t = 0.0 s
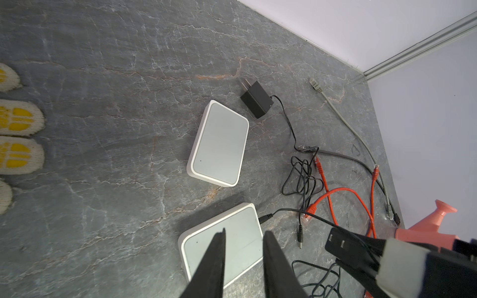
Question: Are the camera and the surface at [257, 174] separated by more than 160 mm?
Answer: yes

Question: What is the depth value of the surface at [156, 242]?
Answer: Its depth is about 188 mm.

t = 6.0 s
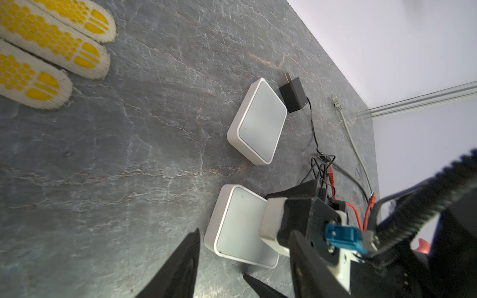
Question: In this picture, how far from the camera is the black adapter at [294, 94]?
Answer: It's about 294 mm away.

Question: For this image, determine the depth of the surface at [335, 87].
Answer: It's about 487 mm away.

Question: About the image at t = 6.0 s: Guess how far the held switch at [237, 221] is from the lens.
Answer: Close to 184 mm.

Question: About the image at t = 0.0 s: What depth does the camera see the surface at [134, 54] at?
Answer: I'd estimate 219 mm.

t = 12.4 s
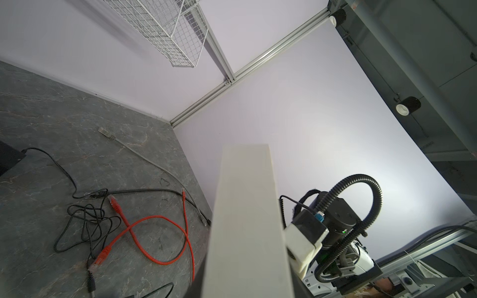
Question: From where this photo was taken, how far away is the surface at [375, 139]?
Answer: Roughly 755 mm.

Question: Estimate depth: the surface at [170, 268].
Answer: That's 66 mm.

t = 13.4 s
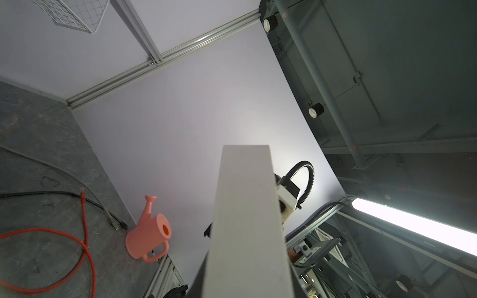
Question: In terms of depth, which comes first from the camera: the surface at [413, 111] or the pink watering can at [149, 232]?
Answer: the pink watering can at [149, 232]

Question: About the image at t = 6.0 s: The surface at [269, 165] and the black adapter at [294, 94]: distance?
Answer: 127 mm or so.

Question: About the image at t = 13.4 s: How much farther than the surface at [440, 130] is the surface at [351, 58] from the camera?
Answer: Roughly 746 mm farther from the camera.

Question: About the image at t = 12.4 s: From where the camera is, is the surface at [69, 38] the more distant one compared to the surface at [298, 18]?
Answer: no

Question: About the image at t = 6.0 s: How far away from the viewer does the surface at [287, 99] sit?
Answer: 306 mm, roughly.

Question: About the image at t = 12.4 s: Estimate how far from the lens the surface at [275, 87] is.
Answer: Estimated at 855 mm.

